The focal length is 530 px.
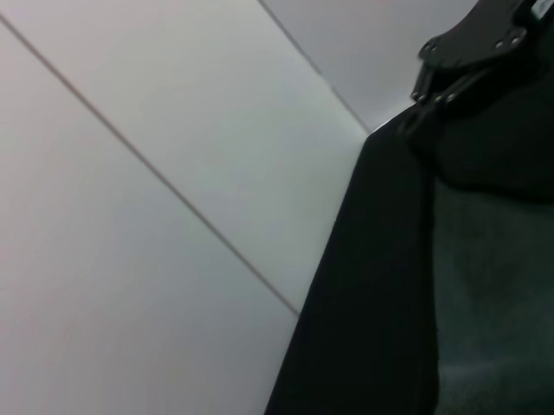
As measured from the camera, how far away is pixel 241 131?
0.59m

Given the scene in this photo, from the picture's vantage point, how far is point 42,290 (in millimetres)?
375

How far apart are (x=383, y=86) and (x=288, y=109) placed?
0.506 ft

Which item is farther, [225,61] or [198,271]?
[225,61]

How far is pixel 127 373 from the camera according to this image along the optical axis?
393 mm

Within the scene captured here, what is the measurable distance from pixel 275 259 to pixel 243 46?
27.5cm

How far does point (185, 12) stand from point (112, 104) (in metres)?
0.18

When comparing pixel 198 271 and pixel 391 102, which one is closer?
pixel 198 271

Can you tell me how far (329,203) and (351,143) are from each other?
0.13m

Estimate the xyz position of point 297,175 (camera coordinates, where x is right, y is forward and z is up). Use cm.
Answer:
(3.1, 62.7, 4.1)

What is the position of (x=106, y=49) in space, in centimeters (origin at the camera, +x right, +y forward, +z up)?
(-15.5, 50.0, 15.1)

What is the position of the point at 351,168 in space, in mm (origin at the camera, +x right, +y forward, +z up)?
(110, 716, 57)

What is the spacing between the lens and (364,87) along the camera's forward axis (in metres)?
0.74

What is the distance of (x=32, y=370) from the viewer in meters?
0.35

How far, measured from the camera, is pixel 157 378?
1.335 feet

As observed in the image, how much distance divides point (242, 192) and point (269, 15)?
0.29 m

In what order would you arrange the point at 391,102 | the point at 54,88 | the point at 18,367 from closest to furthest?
the point at 18,367
the point at 54,88
the point at 391,102

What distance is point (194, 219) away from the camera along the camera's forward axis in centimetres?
49.2

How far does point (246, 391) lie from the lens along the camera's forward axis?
0.46 m

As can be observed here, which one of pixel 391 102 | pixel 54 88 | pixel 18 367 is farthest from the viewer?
pixel 391 102

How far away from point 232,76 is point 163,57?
0.304ft

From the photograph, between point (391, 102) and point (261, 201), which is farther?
point (391, 102)

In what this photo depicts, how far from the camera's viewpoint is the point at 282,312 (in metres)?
0.52
